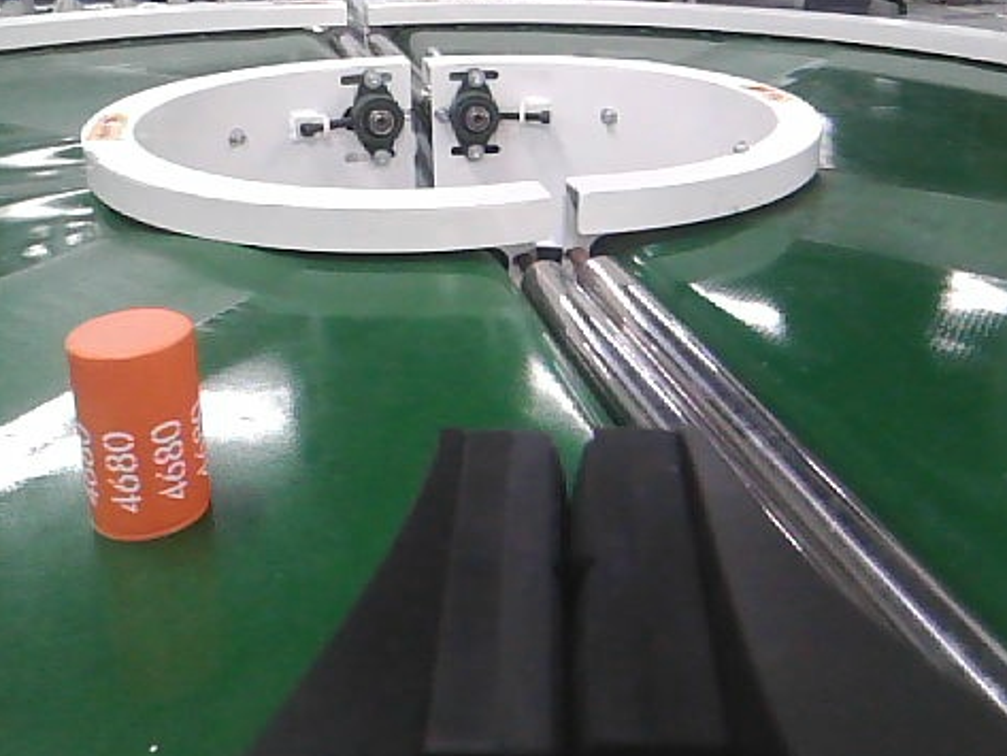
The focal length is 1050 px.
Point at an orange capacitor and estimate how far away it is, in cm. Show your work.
Position in the image: (135, 360)
Edges: (125, 309), (158, 535)
Apparent size = √((158 − 125)² + (535 − 309)²) = 228 px
Physical size ≈ 8.7 cm
Depth = focal length × physical size ÷ apparent size = 1050 × 8.7 ÷ 228 = 40.1 cm
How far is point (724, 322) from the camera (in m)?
0.605
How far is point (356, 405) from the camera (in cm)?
51.0
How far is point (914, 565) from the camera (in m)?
0.398
